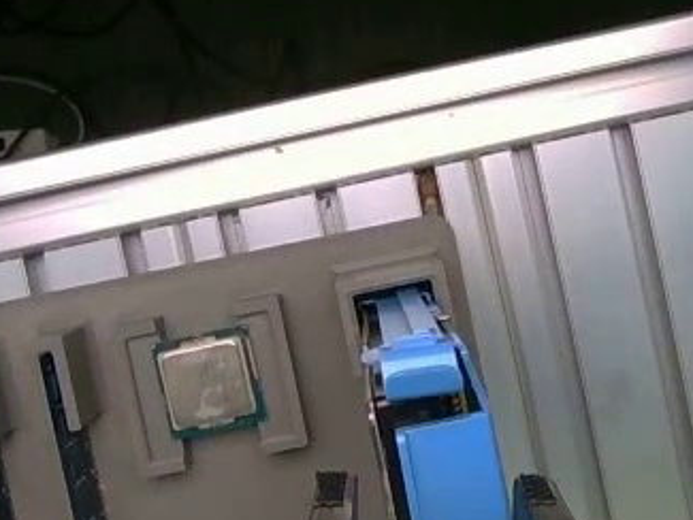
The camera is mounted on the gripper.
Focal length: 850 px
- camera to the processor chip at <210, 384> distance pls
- About 32.4 centimetres.
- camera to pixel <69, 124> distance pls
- About 116.3 centimetres.
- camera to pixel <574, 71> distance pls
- About 32.6 centimetres.
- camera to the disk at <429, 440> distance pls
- About 18.1 centimetres.
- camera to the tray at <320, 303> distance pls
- About 33.1 centimetres.
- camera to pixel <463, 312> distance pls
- About 32.5 centimetres.
